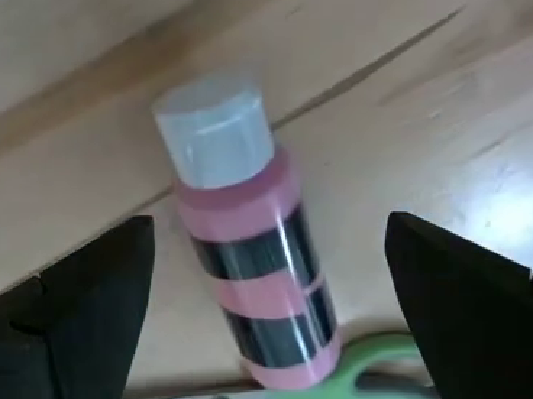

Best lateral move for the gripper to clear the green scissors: left.
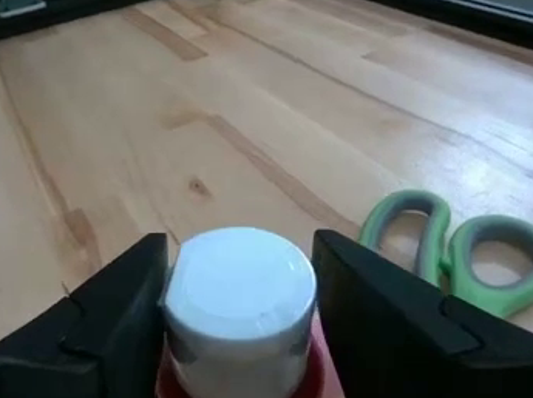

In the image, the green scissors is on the right.
